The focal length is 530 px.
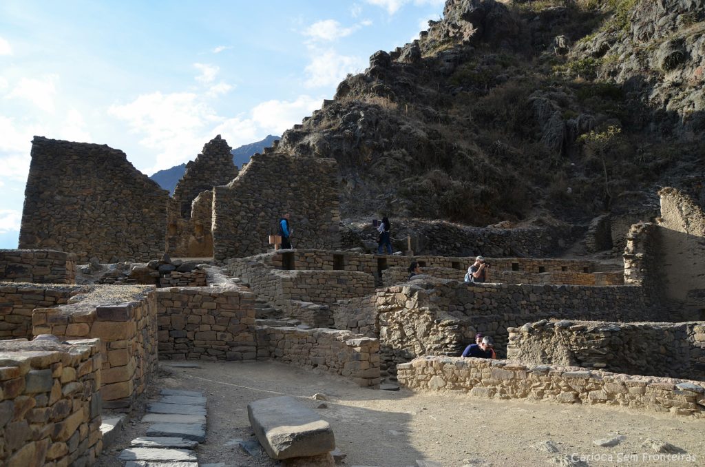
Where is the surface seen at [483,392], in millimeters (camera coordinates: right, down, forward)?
(1908, 2309, 7730)

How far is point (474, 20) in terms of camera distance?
56.8 meters

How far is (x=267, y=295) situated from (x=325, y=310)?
2223 mm

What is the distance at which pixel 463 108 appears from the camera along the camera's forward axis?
4616 centimetres

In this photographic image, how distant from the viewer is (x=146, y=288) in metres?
7.73

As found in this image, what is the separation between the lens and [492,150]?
40.6 metres

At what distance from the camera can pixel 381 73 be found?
145ft

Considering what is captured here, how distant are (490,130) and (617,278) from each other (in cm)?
2684

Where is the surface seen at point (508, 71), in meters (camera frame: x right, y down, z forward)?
(15.00, -15.53, 51.09)

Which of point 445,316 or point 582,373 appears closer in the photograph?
point 582,373

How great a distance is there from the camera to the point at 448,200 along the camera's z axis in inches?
1200

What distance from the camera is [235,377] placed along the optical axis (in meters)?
8.65

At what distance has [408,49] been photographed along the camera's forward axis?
51.2 meters

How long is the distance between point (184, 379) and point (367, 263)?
854 centimetres

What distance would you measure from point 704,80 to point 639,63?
699 cm

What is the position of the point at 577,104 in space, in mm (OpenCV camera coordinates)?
(19189, -10986, 45219)

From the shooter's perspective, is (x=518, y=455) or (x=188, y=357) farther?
(x=188, y=357)

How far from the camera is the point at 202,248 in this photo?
22.3 m

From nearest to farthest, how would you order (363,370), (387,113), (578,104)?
(363,370) → (387,113) → (578,104)

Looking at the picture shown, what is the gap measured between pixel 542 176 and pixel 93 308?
123 feet

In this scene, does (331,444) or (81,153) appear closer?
(331,444)

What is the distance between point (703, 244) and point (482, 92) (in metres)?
33.6

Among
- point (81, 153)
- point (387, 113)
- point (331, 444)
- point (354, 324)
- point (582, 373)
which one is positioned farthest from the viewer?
point (387, 113)
